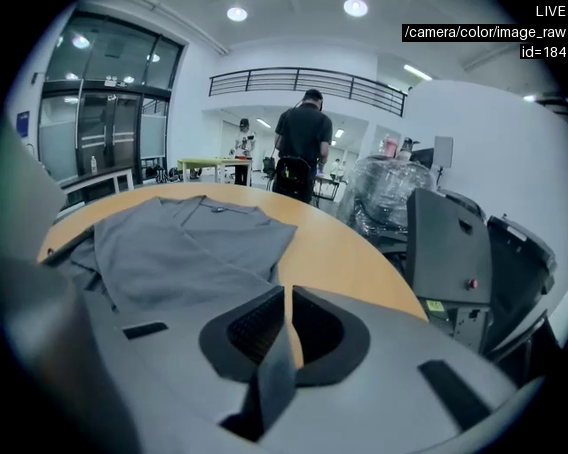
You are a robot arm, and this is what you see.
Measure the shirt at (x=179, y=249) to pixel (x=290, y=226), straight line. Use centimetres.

roughly 21.8 centimeters

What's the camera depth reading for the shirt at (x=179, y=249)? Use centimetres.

roughly 18.0 centimeters

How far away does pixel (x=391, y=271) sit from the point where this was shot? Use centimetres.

roughly 24.1 centimeters

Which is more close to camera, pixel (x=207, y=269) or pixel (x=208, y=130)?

pixel (x=207, y=269)

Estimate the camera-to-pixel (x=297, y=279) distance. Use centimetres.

roughly 19.6 centimeters

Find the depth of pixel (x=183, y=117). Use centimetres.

roughly 292.6 centimeters

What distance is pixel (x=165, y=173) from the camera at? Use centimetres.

roughly 301.8 centimeters

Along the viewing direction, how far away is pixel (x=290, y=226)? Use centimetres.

roughly 29.6 centimeters

